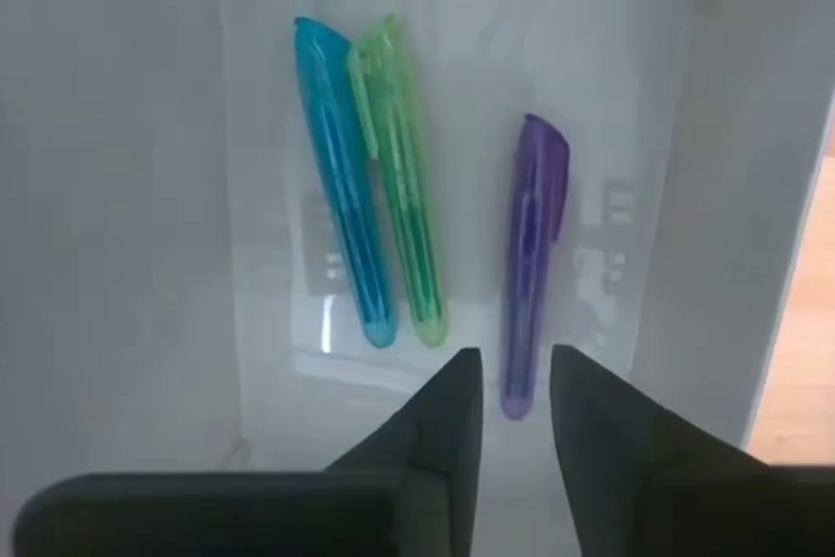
Question: Once the picture is rotated 180 degrees, which would have the larger top-origin y pixel value, the green marker at pixel [379, 61] or the purple marker at pixel [534, 209]?
Answer: the green marker

Question: To move the view from the green marker at pixel [379, 61] over to the purple marker at pixel [534, 209], should the camera pan right or left?
Answer: right

Question: With pixel x growing to the right, is the x of the purple marker at pixel [534, 209] minus the x of the green marker at pixel [379, 61] positive or negative?
Answer: positive

Question: Suppose the image is rotated 180 degrees. Which of the green marker at pixel [379, 61] or the purple marker at pixel [534, 209] would end up nearer the top edge?
Answer: the purple marker

